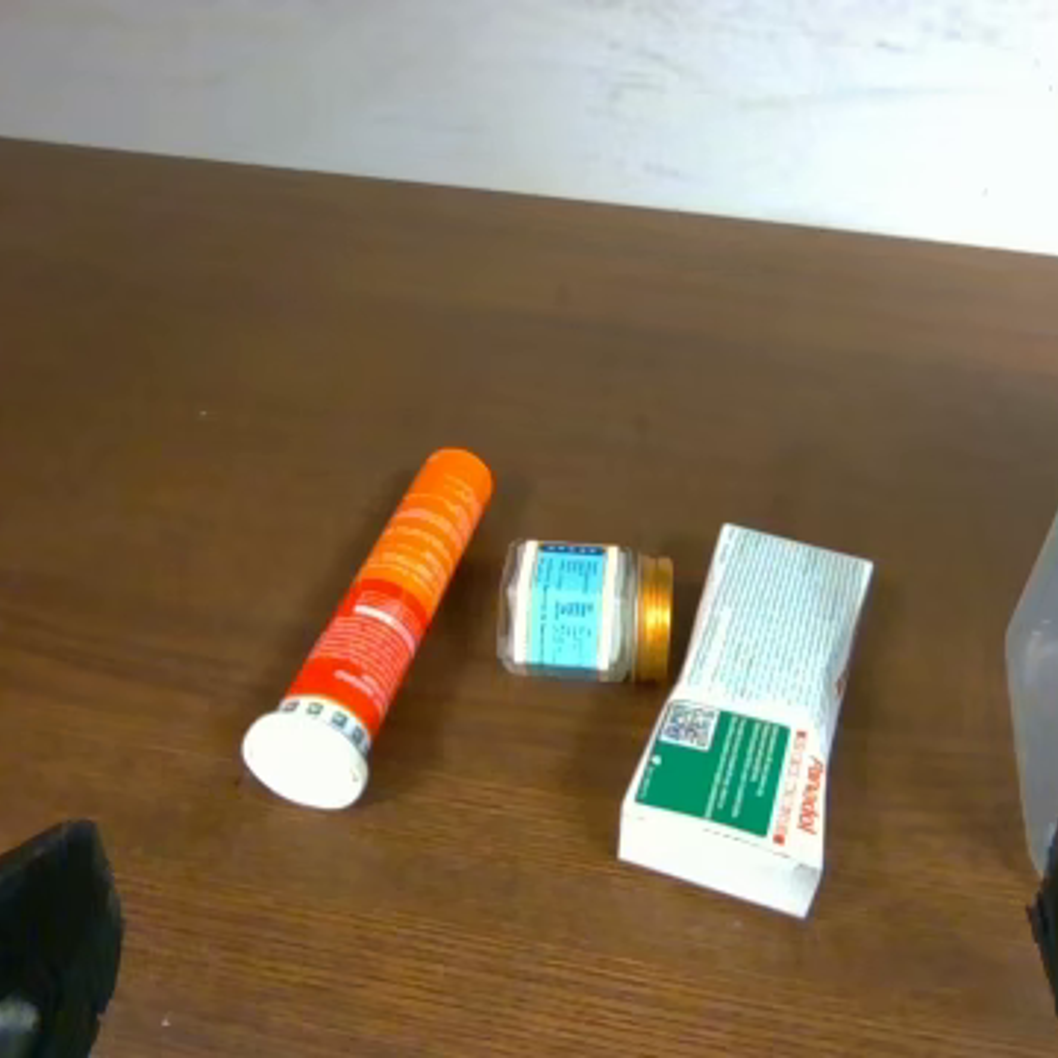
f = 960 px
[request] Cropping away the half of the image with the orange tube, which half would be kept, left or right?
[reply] Right.
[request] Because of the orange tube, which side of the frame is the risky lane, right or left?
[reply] Left.
